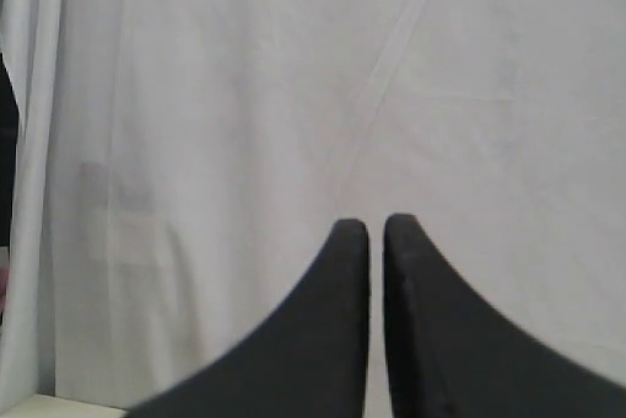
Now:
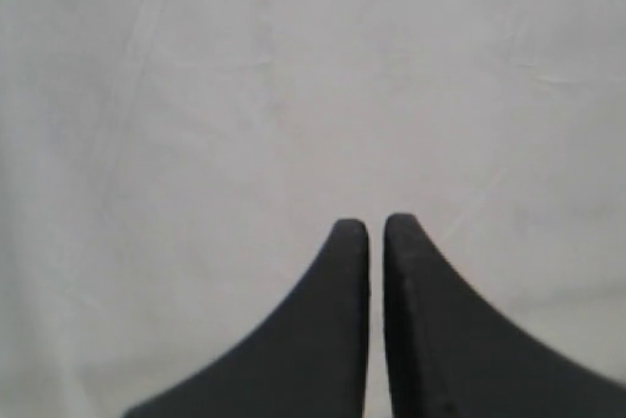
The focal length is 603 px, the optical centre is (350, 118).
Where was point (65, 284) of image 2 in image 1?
[294, 270]
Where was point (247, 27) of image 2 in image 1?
[492, 61]
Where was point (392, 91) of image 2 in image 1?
out of view
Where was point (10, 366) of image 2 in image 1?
[241, 328]
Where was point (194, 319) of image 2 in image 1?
hidden
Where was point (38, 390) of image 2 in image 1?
hidden
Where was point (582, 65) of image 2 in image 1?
out of view
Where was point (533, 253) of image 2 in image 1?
out of view
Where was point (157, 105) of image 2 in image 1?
[394, 125]
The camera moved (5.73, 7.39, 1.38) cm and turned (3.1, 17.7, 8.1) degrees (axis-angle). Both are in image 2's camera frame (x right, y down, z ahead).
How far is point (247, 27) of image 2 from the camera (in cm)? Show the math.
Same point in image 1: (492, 61)
Lens distortion: small
Without the rotation = (492, 61) rotated by (-3.1, -17.7, -8.1) degrees = (297, 89)
Disparity in y = 89 - 27 = 62 px
Pixels from centre = 89 - 118 = -29 px
Depth = (focal length * move down - pixels from centre * move ahead) / disparity = (603 * 7.39 - (-29) * 1.38) / 62 = (4456.17 - (-40.02)) / 62 = 4496.19 / 62 = 72.5 cm
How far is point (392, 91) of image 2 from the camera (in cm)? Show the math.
Same point in image 1: out of view, so can't triangulate
Depth ≈ 71.6 cm
